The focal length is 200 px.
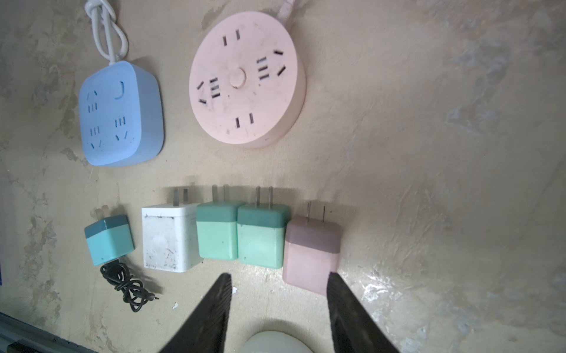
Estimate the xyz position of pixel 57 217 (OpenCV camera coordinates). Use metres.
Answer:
(-0.335, 0.061, 0.299)

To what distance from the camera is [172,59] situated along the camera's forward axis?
0.222 metres

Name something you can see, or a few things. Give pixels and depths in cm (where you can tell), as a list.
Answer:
- blue strip [120,113]: 20.6 cm
- teal plug [108,238]: 22.2 cm
- pink strip [244,79]: 16.0 cm
- pink plug [311,254]: 14.8 cm
- black cable [129,287]
- white plug [170,238]: 18.4 cm

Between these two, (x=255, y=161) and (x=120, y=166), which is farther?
(x=120, y=166)

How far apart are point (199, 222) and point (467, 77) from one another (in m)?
0.229

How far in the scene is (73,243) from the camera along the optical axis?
286 millimetres

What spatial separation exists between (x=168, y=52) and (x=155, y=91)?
1.79 inches

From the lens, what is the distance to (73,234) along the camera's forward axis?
11.22 inches

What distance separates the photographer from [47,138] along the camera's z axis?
1.006ft

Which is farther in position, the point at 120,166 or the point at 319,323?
the point at 120,166

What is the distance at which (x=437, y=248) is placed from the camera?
0.143 m

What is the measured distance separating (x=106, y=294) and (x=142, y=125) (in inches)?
8.80

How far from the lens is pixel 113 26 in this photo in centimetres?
24.2

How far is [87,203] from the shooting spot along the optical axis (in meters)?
0.274

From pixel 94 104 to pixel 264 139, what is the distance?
204 mm

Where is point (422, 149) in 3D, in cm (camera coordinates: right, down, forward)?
(10.5, -1.7, 14.6)

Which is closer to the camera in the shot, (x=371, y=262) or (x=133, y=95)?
(x=371, y=262)

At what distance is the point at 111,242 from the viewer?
223mm
